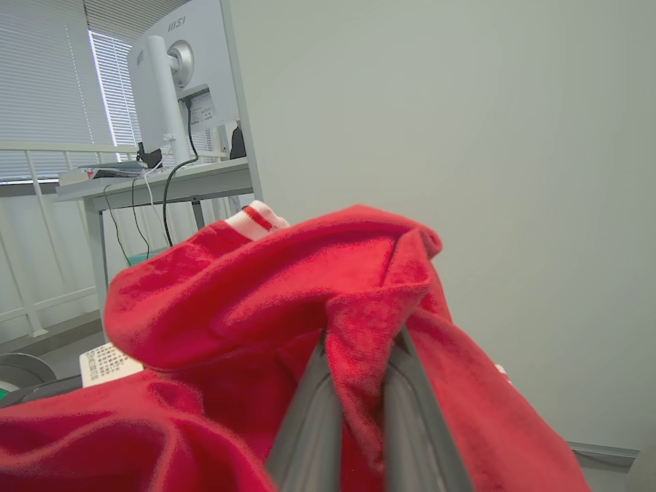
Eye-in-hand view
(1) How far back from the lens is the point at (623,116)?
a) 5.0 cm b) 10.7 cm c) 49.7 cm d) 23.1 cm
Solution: c) 49.7 cm
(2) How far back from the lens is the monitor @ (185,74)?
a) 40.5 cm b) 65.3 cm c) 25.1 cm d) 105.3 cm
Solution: d) 105.3 cm
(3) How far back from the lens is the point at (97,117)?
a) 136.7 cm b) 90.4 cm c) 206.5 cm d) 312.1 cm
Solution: c) 206.5 cm
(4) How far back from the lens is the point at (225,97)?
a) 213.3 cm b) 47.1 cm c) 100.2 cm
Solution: c) 100.2 cm
